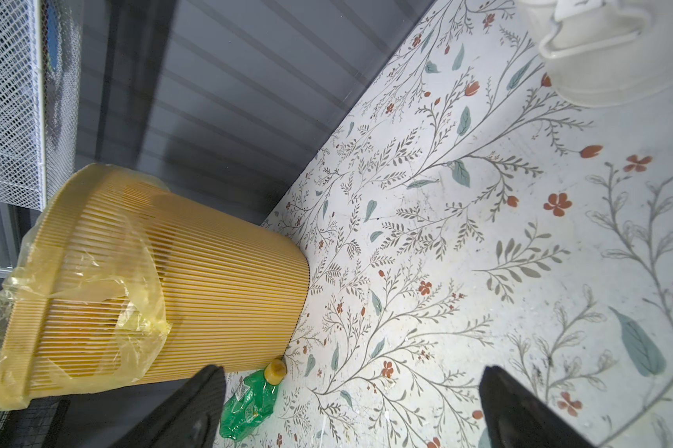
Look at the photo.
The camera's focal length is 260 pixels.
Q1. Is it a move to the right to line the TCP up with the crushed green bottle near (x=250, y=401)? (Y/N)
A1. N.

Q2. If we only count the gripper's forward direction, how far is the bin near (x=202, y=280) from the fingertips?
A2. 0.208 metres.

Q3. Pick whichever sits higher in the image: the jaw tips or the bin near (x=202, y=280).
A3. The bin near (x=202, y=280).

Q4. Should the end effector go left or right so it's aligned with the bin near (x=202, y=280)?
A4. Left.

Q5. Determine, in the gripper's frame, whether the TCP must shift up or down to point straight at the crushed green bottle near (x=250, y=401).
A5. Down.

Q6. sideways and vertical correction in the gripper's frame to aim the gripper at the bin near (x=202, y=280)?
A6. 0.185 metres left, 0.114 metres down.

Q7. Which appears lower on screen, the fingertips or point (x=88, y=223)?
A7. The fingertips.

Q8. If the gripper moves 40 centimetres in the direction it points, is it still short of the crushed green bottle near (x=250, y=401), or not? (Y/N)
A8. N.

